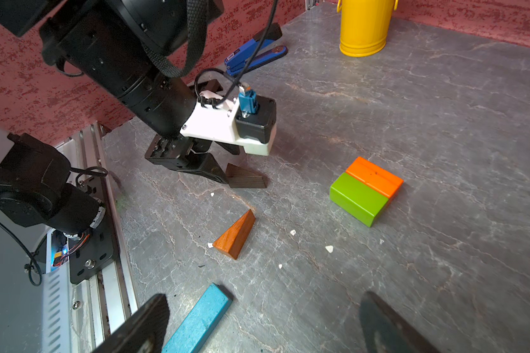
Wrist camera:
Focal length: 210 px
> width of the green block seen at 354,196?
about 0.038 m
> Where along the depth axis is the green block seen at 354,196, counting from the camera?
about 0.257 m
